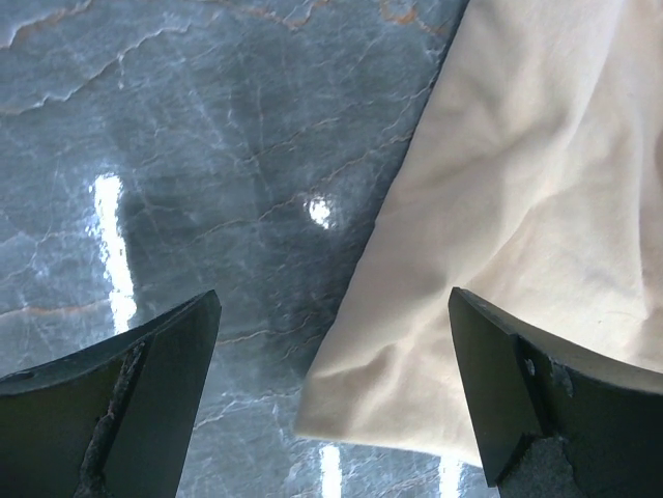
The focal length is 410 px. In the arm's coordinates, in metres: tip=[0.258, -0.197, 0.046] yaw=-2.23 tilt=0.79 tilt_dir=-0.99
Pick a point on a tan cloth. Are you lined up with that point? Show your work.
Tan cloth: pixel (525, 197)
Where the gripper would land, going straight down: (307, 280)
Offset right in the image ≈ 0.079 m
Offset up in the image ≈ 0.037 m
Image right, in the arm's axes = (cos(yaw), sin(yaw)) = (cos(-2.23), sin(-2.23)) = (-0.612, -0.790)
Image up, in the arm's axes = (-sin(yaw), cos(yaw)) = (0.790, -0.612)
Move = offset right × image right + offset up × image up = 0.079 × (-0.612, -0.790) + 0.037 × (0.790, -0.612) = (-0.019, -0.085) m
Target = tip + move = (0.258, -0.197) + (-0.019, -0.085) = (0.239, -0.282) m
Length of the move = √((-0.019)² + (-0.085)²) = 0.087 m
Lined up (within 0.02 m)? 0.087 ≥ 0.02, so no
